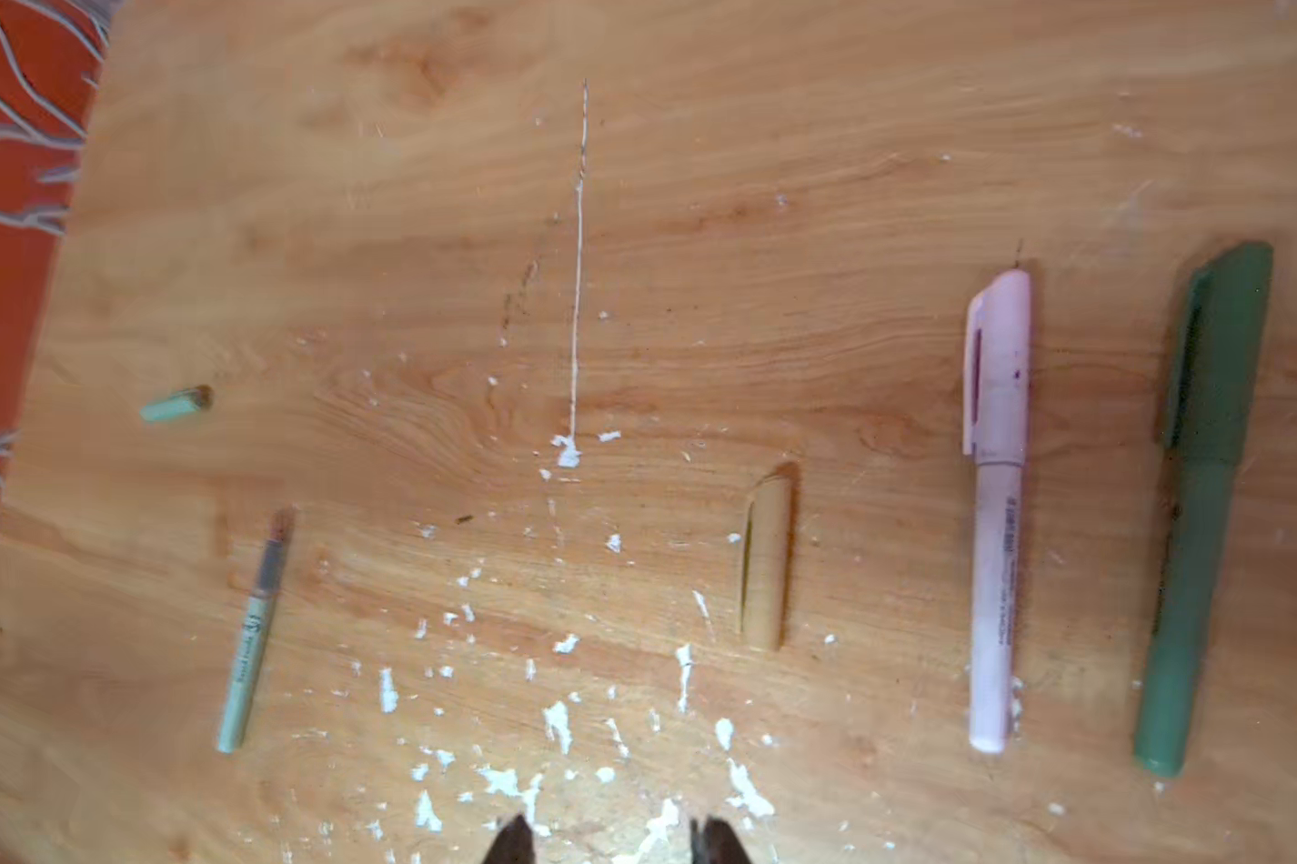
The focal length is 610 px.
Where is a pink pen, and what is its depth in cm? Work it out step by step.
Position in the image: (994, 372)
Endpoints: (984, 751), (999, 275)
Size in pixels = sqrt((999 - 984)**2 + (751 - 275)**2) = 476 px
Physical size ~ 13.7 cm
Distance = focal length * physical size / size in pixels = 610 * 13.7 / 476 = 17.6 cm
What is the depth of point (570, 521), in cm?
26.5
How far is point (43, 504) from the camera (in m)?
0.484
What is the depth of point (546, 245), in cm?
29.5
